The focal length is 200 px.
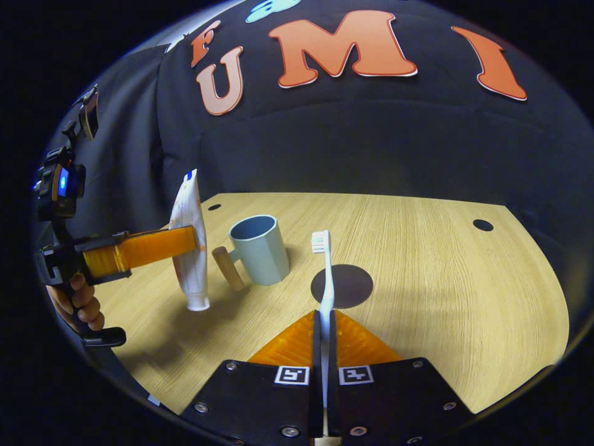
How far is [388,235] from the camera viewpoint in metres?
0.342

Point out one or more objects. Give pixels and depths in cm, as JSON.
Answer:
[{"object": "cup", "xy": [261, 248], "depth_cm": 25.7}, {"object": "coaster", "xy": [341, 286], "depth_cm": 25.3}]

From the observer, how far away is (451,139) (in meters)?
0.311

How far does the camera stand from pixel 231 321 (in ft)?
0.745

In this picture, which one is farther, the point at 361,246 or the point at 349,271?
the point at 361,246

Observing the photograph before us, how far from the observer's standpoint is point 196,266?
0.176 metres

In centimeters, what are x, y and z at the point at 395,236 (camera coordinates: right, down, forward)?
(18.1, 2.7, 33.5)

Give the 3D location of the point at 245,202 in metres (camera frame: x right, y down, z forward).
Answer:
(-0.169, -0.074, 0.628)

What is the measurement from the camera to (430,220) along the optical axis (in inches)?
13.99

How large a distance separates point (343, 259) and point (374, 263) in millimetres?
52

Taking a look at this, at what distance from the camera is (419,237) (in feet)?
1.033

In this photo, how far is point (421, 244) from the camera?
29.5 cm

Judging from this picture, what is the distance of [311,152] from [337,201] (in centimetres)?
17.8

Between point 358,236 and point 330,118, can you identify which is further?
point 330,118

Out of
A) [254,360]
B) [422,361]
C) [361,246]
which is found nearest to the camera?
[422,361]

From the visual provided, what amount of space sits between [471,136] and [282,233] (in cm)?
50.8

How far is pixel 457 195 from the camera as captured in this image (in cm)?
39.0

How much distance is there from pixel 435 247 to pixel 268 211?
417mm
